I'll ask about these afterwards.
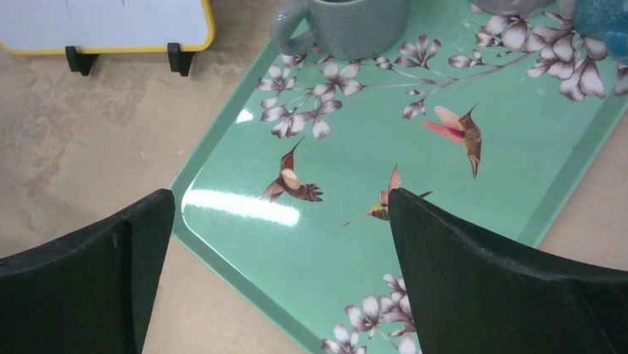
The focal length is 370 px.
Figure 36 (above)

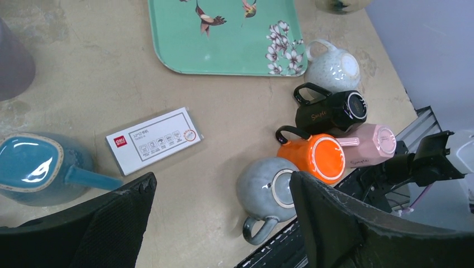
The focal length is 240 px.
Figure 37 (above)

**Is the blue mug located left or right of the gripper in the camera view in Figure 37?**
Left

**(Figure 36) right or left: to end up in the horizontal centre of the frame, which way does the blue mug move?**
Left

